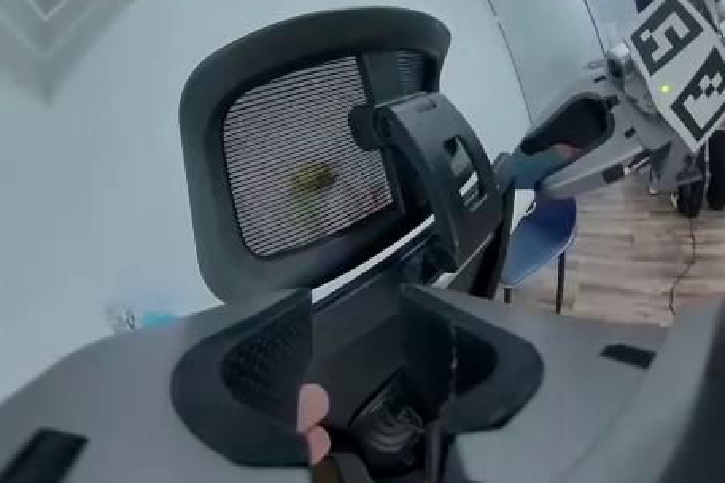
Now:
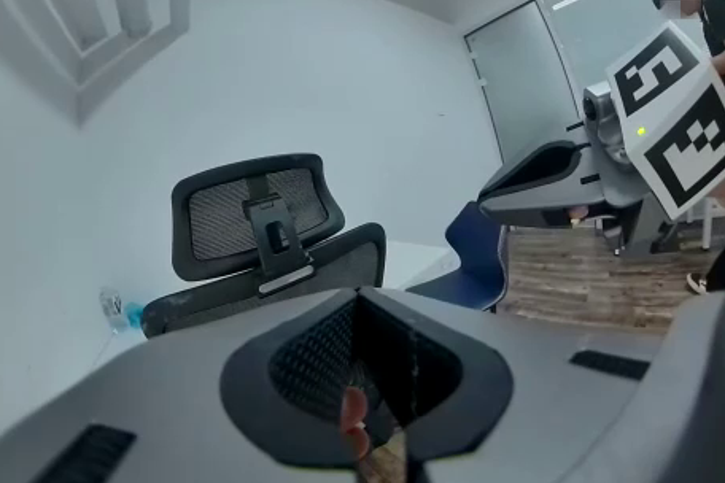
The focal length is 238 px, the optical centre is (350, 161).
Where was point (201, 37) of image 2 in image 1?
out of view
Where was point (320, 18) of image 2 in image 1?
out of view
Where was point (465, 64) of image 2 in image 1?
[478, 0]
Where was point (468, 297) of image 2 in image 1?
[538, 244]
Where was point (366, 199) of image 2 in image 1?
hidden
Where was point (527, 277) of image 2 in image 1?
hidden
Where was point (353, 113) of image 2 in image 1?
hidden
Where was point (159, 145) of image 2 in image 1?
[152, 108]
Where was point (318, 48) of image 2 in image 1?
out of view
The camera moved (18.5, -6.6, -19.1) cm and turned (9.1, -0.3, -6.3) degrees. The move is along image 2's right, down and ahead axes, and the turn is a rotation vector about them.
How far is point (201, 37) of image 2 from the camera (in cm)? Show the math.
In image 1: out of view, so can't triangulate
Depth by eye ~ 98.4 cm
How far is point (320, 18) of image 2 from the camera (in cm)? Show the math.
In image 1: out of view, so can't triangulate
Depth by eye ~ 141.0 cm
